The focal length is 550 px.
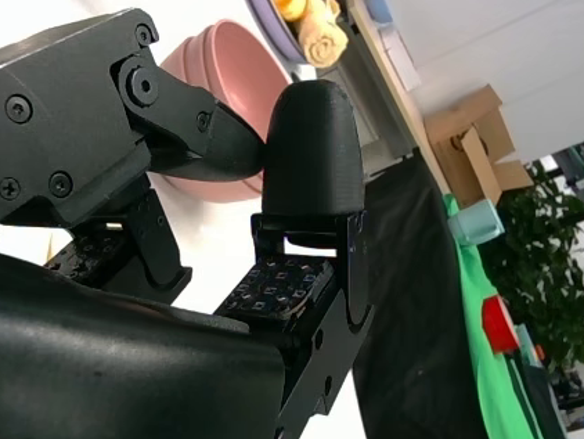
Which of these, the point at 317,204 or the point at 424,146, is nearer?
the point at 317,204

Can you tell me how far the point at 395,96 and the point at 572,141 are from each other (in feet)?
3.484

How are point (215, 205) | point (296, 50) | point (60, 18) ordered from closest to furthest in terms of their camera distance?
point (60, 18) → point (215, 205) → point (296, 50)

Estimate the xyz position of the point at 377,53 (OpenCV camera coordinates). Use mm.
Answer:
(278, -543, 1790)

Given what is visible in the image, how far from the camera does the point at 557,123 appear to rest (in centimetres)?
236.9

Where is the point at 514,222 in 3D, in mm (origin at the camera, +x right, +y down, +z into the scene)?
(1471, 19, 3600)

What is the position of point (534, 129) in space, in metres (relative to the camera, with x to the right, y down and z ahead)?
(1.066, -0.395, 2.384)

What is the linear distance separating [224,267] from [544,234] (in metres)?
3.603

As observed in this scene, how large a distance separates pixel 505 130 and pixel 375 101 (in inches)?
24.53

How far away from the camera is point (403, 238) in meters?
1.074

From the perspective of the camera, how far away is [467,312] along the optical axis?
91.7cm

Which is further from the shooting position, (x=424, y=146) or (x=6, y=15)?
(x=424, y=146)

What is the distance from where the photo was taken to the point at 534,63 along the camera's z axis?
7.229ft

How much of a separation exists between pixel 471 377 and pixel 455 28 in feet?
5.364

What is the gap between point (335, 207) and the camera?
0.434 ft

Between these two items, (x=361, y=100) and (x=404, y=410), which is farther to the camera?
(x=361, y=100)

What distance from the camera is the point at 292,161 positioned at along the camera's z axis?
14.0cm

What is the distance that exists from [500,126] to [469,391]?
1.591 m

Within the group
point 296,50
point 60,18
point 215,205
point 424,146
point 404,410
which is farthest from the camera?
point 424,146

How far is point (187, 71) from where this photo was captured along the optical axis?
34.9 cm

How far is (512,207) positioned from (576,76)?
147.9 centimetres

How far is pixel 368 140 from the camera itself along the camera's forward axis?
2.083 m

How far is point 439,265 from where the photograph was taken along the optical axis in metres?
1.004
